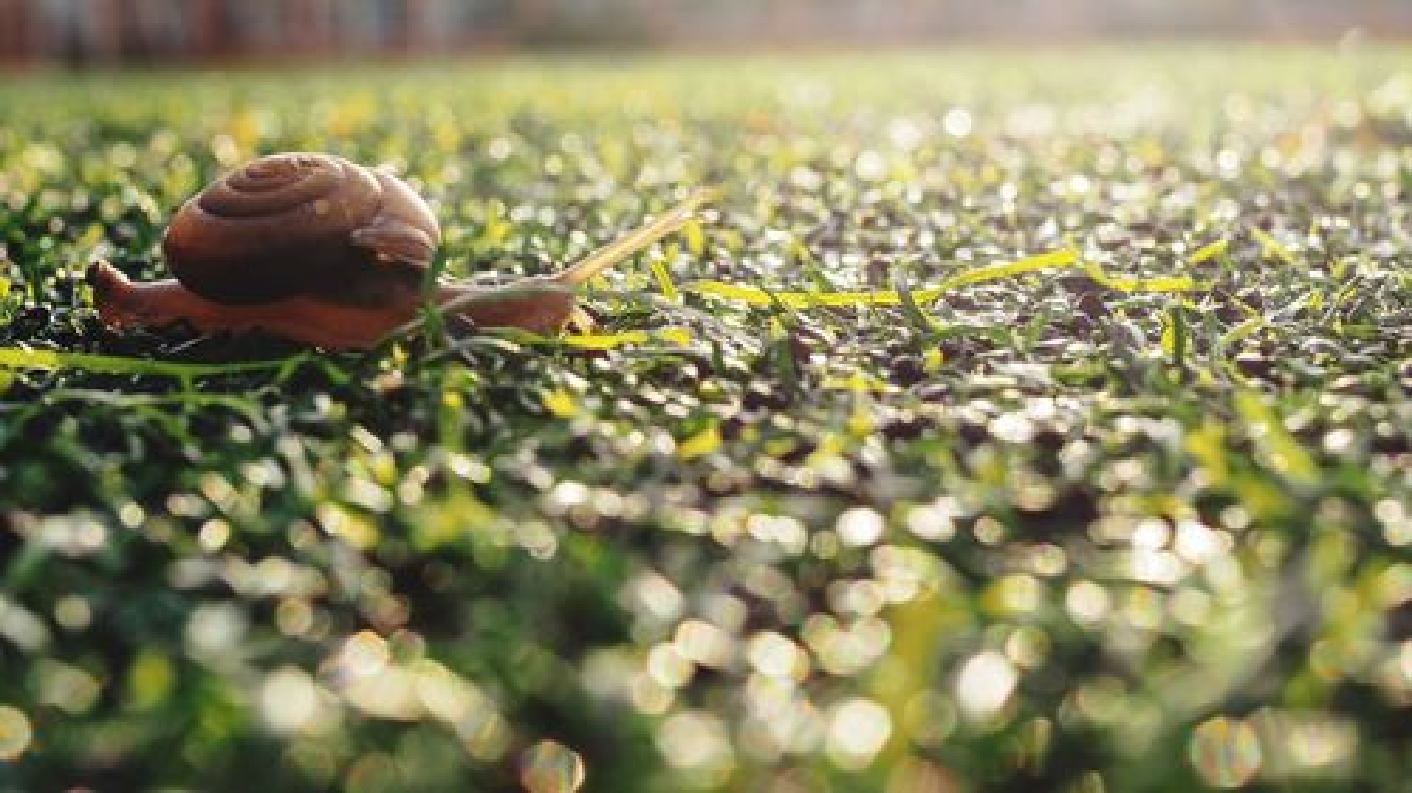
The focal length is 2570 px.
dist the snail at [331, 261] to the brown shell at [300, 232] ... 0.5cm.
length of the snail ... 6.2cm.
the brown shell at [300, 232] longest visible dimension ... 2.9cm.
